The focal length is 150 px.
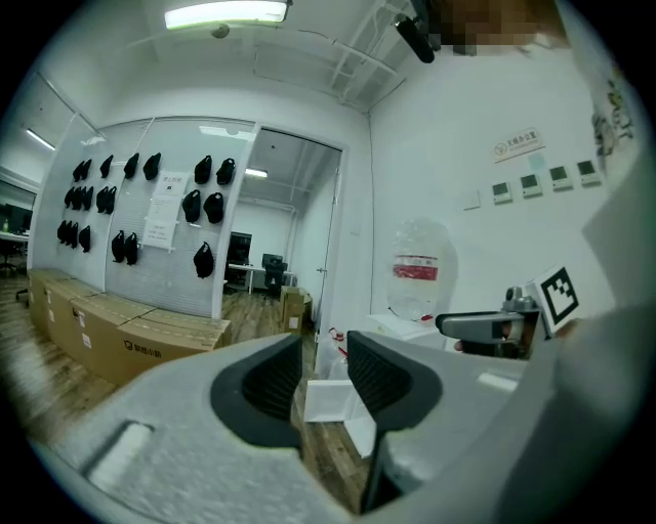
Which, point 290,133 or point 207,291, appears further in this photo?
point 290,133

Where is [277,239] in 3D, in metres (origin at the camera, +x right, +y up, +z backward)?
(-1.590, 0.573, -4.660)

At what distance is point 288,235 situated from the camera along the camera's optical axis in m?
4.792

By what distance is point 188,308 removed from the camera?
3.148ft

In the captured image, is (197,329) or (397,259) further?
(197,329)

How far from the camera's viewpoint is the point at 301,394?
3.436ft

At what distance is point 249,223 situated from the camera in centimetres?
437.0

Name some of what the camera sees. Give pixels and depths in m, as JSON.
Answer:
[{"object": "open door", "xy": [330, 400], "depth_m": 0.746}]

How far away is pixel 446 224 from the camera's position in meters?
0.693

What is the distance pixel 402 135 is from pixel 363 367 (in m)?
1.579

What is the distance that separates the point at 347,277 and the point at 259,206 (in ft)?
13.870

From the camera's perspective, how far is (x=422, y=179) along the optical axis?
0.849m

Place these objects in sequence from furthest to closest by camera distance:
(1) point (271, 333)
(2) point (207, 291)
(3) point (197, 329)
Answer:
(1) point (271, 333)
(2) point (207, 291)
(3) point (197, 329)

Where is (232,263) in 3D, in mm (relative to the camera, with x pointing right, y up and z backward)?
(-2791, -152, -4071)

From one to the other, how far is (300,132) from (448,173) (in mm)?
1404

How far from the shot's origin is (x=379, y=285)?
1128mm

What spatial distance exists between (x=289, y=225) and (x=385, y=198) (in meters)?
4.038

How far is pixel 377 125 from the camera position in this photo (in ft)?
4.549
